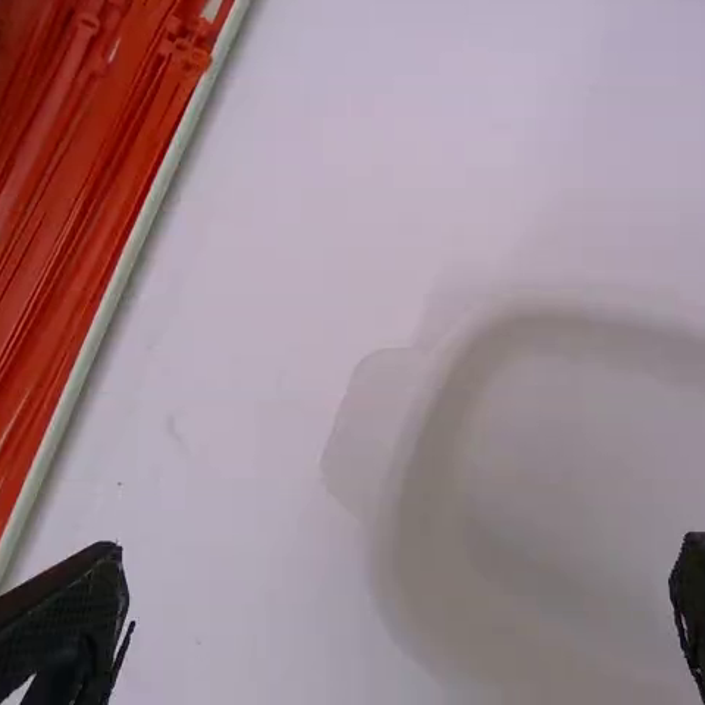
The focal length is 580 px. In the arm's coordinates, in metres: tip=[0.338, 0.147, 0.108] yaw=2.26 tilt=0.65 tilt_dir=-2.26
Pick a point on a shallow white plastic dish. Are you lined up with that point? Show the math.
Shallow white plastic dish: at (569, 439)
Going straight down, the gripper lands at: (455, 508)
Gap right in the image ~ 0.046 m
Gap up in the image ~ 0.027 m
Image right, in the arm's axes = (cos(yaw), sin(yaw)) = (cos(2.26), sin(2.26)) = (-0.636, 0.772)
Image up, in the arm's axes = (-sin(yaw), cos(yaw)) = (-0.772, -0.636)
Move = gap right * image right + gap up * image up = 0.046 * (-0.636, 0.772) + 0.027 * (-0.772, -0.636) = (-0.050, 0.018) m
Goal = tip + move = (0.338, 0.147) + (-0.050, 0.018) = (0.288, 0.165) m
Distance to move = sqrt((-0.050)**2 + 0.018**2) = 0.053 m
Lined up (within 0.02 m)? 0.053 >= 0.02, so no
